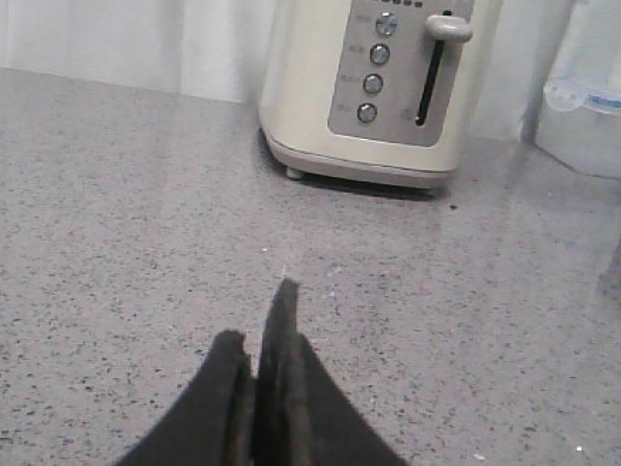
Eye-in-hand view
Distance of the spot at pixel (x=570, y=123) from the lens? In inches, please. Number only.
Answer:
28.2
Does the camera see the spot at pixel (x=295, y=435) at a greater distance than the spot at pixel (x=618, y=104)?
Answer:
no
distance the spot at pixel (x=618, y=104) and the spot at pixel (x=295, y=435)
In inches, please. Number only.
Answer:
26.6
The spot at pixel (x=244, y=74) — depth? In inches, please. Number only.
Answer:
29.6
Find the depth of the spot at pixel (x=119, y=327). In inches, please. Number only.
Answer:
11.6
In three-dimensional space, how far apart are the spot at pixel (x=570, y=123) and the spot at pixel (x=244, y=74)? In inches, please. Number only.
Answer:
13.4
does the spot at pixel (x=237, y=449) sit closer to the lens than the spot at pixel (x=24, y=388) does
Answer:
yes
